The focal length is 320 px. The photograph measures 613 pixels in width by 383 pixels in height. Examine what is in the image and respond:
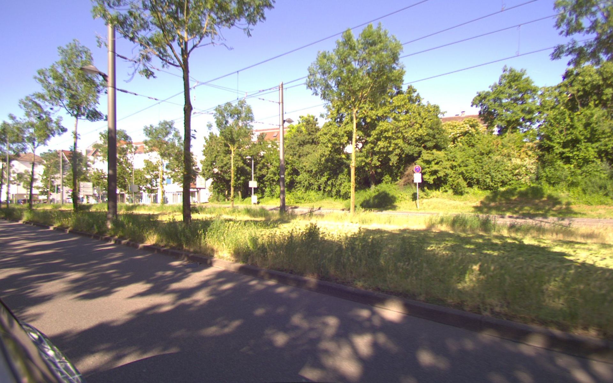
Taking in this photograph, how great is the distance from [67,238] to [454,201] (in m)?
23.9

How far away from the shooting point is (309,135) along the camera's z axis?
1823 inches

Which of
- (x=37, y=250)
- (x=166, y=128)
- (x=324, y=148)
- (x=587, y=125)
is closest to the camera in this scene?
(x=37, y=250)

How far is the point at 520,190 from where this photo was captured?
22.0 meters

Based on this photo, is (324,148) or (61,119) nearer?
(61,119)

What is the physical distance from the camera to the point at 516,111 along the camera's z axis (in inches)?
1078

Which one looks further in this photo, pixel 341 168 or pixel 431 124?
pixel 341 168

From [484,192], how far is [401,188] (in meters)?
7.46

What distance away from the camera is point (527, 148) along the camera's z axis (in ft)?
77.4

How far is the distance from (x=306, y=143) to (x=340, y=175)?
1250cm

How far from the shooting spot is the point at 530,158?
76.0ft

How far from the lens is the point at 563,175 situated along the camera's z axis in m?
20.5

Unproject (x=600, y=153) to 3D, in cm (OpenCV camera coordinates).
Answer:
(1910, -233, 2036)

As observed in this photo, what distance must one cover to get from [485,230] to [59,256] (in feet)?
42.3

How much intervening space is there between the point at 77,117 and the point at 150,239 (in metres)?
10.9

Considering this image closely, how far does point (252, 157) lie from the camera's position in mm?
40947

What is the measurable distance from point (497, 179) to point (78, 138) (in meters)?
26.1

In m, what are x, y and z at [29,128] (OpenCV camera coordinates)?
(-18.71, -4.15, 21.86)

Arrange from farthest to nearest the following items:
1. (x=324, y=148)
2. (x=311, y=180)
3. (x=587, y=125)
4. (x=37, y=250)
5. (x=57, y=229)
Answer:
1. (x=311, y=180)
2. (x=324, y=148)
3. (x=587, y=125)
4. (x=57, y=229)
5. (x=37, y=250)

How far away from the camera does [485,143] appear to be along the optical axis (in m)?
24.7

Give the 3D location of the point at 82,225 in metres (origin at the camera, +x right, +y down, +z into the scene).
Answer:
(-9.14, 1.43, 13.27)

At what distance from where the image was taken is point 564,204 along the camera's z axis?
19464 millimetres

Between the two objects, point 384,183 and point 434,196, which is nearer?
point 434,196
